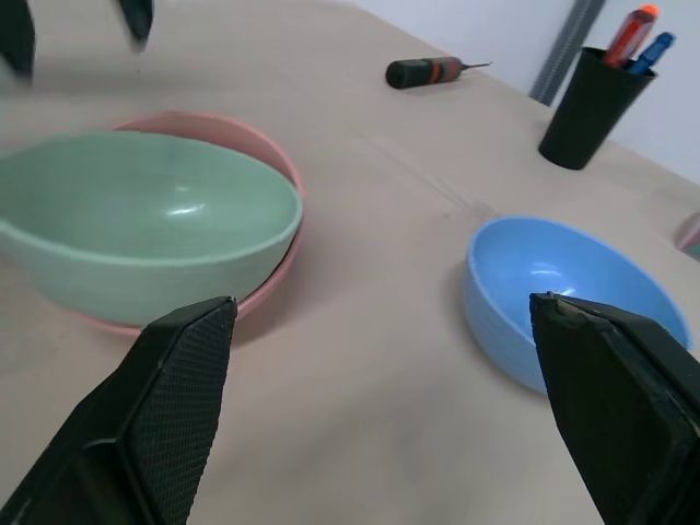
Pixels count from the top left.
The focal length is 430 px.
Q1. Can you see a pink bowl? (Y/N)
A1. Y

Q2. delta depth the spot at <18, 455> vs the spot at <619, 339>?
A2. ~0.108 m

